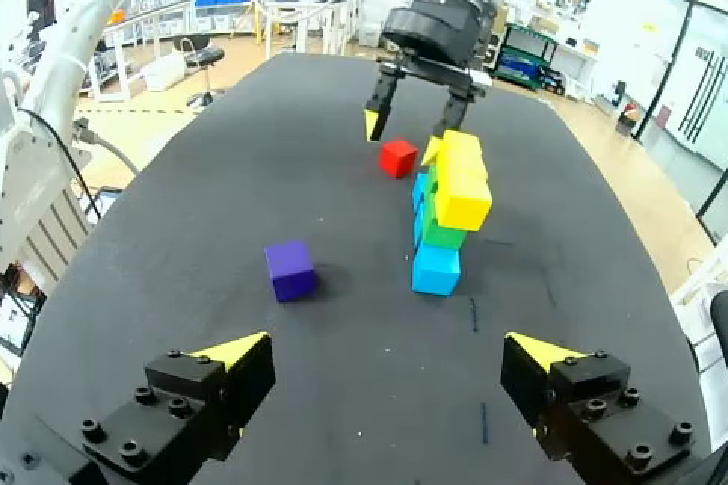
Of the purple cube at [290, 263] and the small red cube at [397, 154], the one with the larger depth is the small red cube.
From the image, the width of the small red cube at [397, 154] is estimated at 4.1 cm.
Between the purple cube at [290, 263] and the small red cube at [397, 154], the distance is 18.2 cm.
